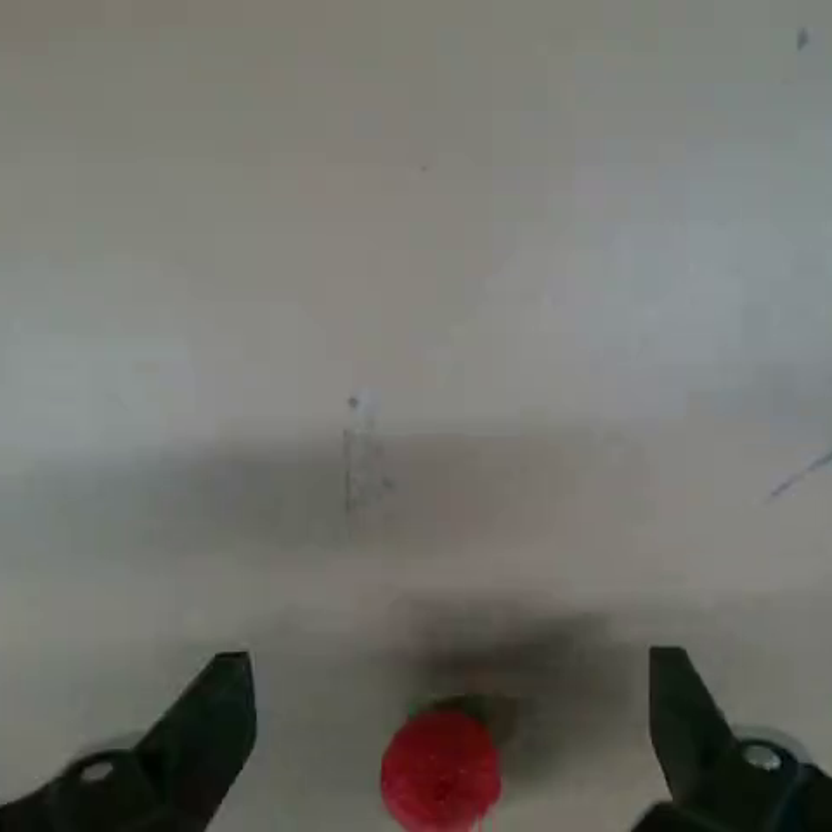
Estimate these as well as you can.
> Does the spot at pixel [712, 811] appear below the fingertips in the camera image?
yes
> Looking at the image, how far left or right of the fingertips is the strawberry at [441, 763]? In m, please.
left: 0.005 meters
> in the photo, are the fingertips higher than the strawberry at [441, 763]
yes
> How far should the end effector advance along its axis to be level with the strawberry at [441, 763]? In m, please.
0.006 meters
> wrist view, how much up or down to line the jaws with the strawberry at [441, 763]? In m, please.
down: 0.032 meters
